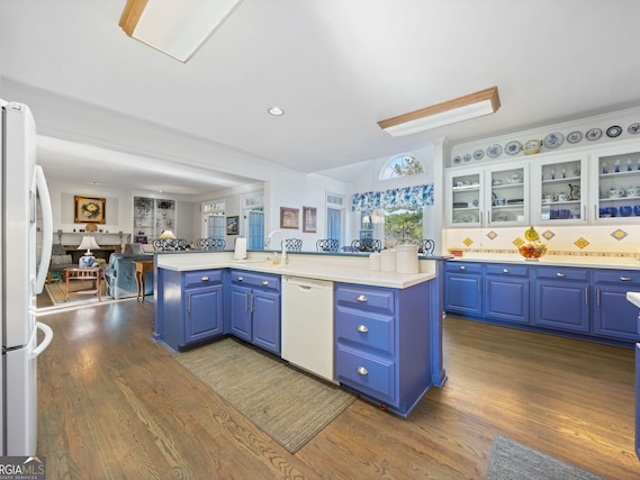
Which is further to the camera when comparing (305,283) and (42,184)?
(305,283)

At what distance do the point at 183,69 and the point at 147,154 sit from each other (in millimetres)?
1906

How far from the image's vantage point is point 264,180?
542 centimetres

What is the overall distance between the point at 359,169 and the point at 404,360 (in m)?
6.37

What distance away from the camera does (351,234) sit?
8.02 meters

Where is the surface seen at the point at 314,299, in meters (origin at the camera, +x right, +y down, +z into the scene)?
(-0.03, 0.46, 2.05)

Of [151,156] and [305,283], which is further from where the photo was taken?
[151,156]

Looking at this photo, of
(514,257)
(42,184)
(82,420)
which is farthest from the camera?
(514,257)

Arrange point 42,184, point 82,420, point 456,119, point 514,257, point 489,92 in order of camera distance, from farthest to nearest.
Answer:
point 514,257 > point 456,119 > point 489,92 > point 82,420 > point 42,184

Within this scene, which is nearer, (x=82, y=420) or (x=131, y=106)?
(x=82, y=420)

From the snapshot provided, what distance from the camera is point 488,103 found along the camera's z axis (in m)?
2.57

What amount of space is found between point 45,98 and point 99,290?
329 centimetres

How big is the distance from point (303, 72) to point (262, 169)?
3.07 metres

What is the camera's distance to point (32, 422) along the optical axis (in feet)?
4.10

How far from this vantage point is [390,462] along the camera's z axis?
4.38 ft

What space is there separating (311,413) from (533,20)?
119 inches

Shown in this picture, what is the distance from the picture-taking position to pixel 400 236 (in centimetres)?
686

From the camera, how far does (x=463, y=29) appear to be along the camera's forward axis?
1810 millimetres

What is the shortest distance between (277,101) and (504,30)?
82.8 inches

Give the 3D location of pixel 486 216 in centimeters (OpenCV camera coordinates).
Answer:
(242, -34, 367)

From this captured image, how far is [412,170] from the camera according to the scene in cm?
661

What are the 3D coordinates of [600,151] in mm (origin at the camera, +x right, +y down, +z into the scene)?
(3277, -1036, 2888)

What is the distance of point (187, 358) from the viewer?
8.47 ft
